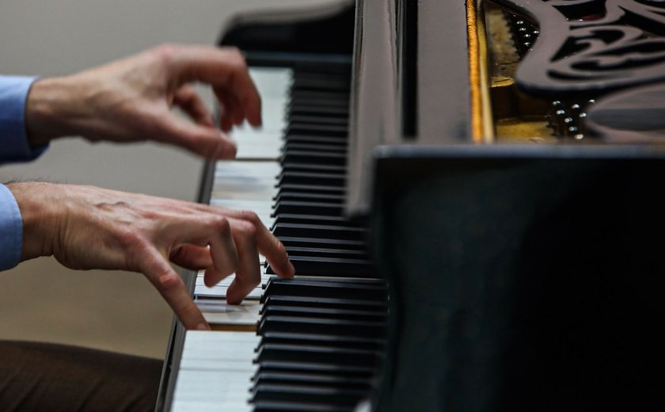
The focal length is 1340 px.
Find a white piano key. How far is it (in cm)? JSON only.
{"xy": [227, 279], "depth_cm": 103.5}
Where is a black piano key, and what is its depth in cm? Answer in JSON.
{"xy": [315, 355], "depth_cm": 91.3}
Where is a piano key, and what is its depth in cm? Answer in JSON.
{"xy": [321, 313], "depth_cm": 95.4}
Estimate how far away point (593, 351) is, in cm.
80.8
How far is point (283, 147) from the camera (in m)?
1.239
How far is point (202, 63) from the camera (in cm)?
121.9
